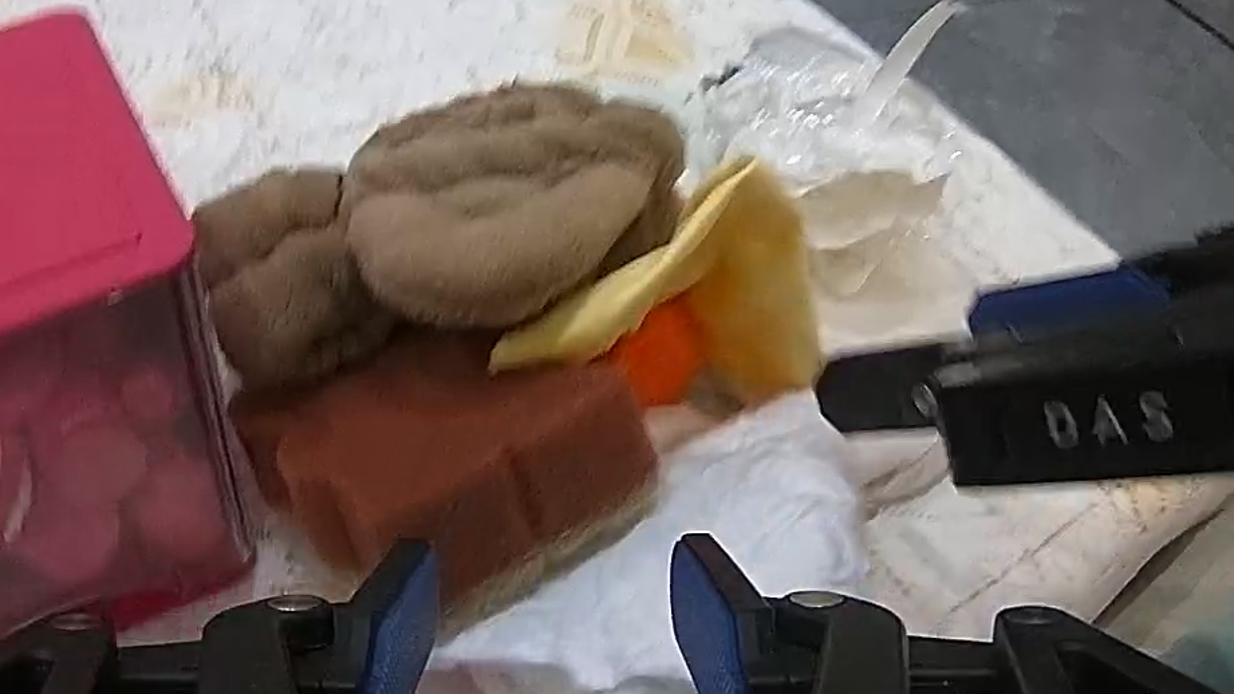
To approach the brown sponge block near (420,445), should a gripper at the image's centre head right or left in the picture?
Left
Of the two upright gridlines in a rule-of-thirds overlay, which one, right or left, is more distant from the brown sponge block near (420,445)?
Right
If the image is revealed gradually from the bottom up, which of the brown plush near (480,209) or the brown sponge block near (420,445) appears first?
The brown sponge block
